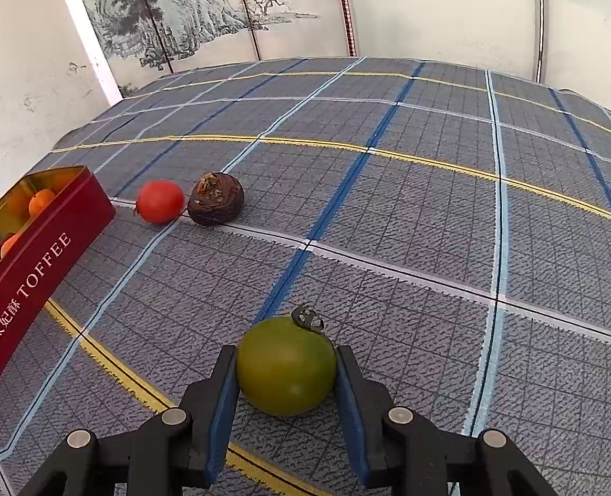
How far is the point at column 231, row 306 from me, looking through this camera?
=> 15.6 cm
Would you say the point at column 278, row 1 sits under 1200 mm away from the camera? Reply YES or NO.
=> YES
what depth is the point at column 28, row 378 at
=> 13.7 cm
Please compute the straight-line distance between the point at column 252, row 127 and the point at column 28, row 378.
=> 29.4 cm
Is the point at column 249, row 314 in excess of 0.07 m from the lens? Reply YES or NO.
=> YES
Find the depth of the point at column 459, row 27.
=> 57.9 cm
